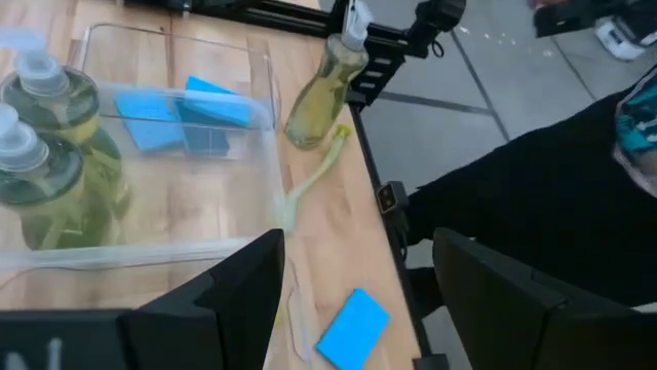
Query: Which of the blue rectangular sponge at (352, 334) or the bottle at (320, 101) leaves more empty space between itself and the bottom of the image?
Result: The bottle.
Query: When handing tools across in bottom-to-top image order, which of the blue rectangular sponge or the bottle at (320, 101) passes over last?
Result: The bottle.
